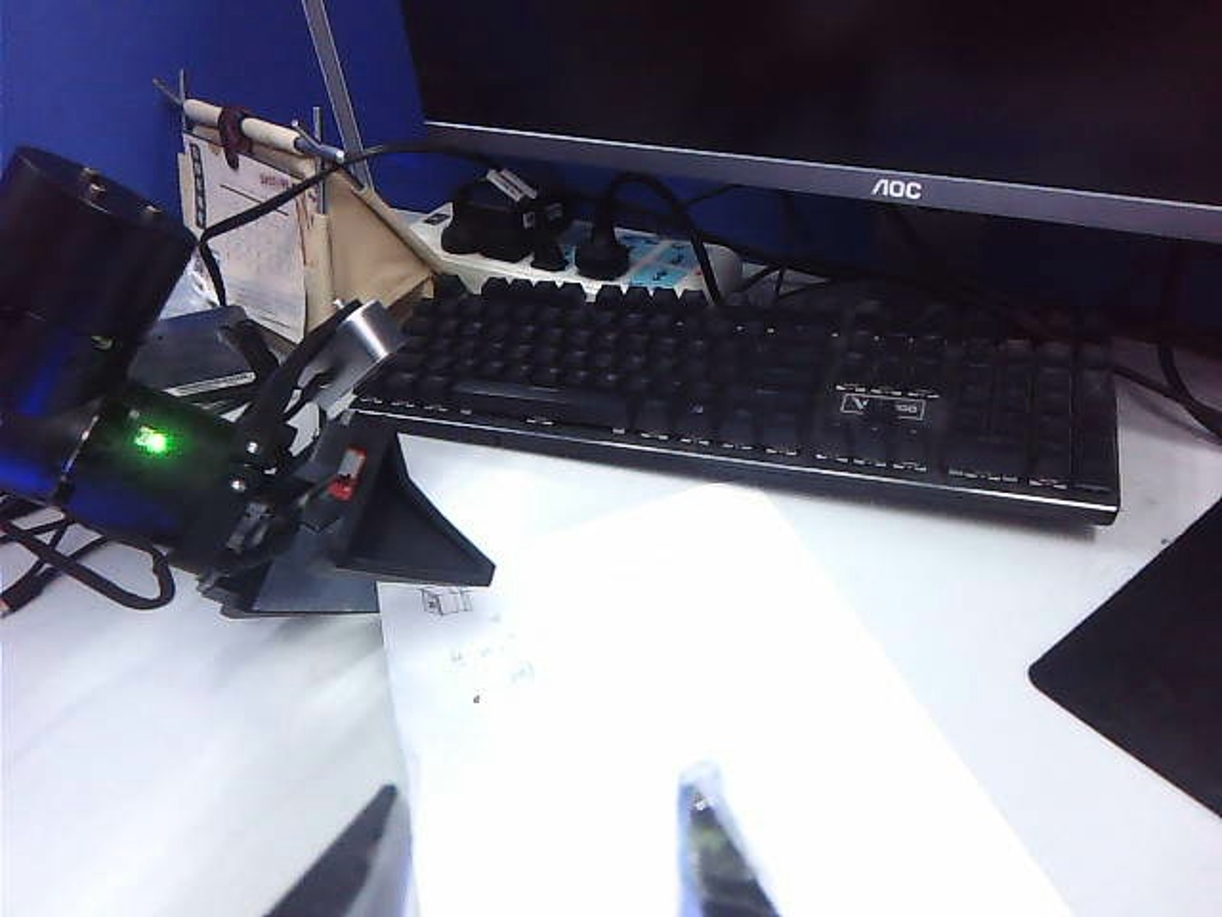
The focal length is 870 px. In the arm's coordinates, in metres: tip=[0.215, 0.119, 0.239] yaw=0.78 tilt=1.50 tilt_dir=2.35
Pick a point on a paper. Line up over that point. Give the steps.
Paper: at (663, 639)
Going straight down, the gripper lands: below the image
Error right in the image ~ 0.004 m
Error up in the image ~ 0.221 m
Image right, in the arm's axes = (cos(yaw), sin(yaw)) = (cos(0.78), sin(0.78)) = (0.711, 0.703)
Image up, in the arm's axes = (-sin(yaw), cos(yaw)) = (-0.703, 0.711)
Move = error right * image right + error up * image up = 0.004 * (0.711, 0.703) + 0.221 * (-0.703, 0.711) = (-0.153, 0.160) m
New position = tip + move = (0.215, 0.119) + (-0.153, 0.160) = (0.062, 0.279) m
Length of the move = sqrt((-0.153)**2 + 0.160**2) = 0.221 m
Lined up before the move (within 0.02 m)? 0.221 >= 0.02, so no
